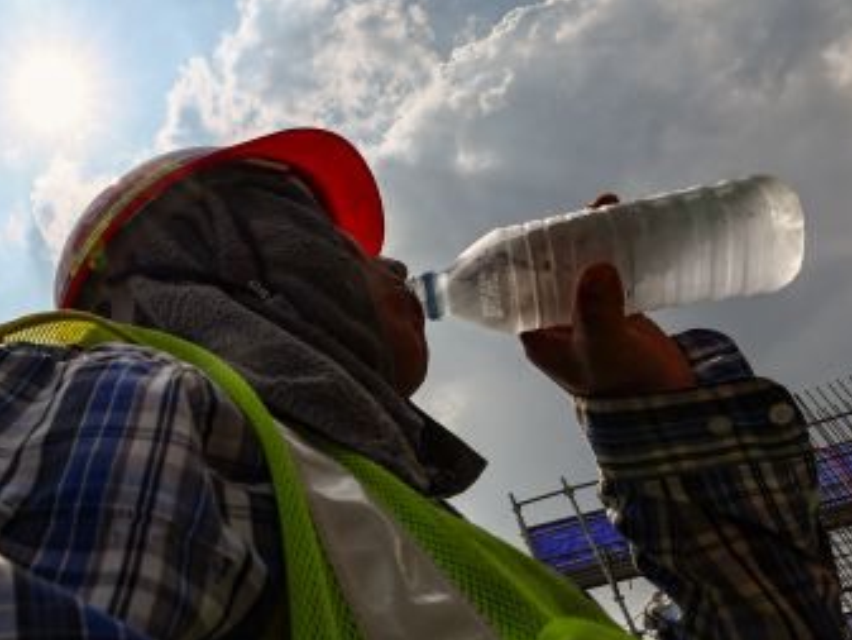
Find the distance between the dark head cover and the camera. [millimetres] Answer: 548 millimeters.
